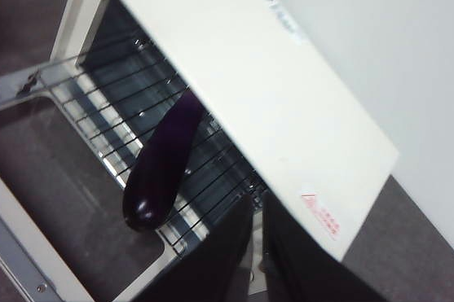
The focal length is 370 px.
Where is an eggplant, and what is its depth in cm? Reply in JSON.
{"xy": [156, 176], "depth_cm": 36.4}
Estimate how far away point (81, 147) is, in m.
0.449
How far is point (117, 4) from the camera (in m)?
0.379
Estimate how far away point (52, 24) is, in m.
0.504
